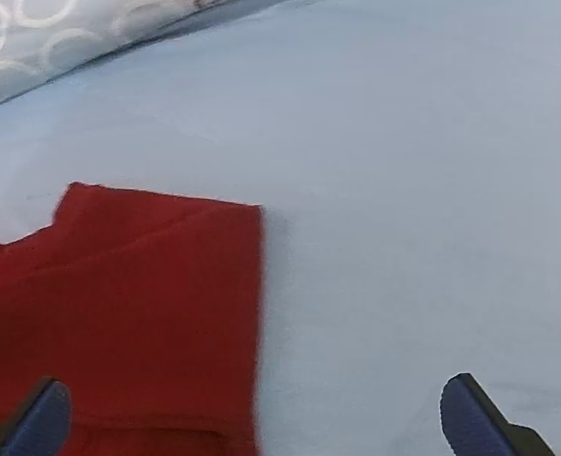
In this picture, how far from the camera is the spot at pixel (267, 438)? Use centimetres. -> roughly 24.8 cm
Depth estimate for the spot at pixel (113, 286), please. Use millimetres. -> roughly 314 mm
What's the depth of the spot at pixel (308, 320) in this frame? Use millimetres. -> roughly 285 mm
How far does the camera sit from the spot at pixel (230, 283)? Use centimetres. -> roughly 30.2 cm
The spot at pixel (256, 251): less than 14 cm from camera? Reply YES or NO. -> NO
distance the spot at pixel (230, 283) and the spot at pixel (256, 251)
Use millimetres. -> roughly 29 mm
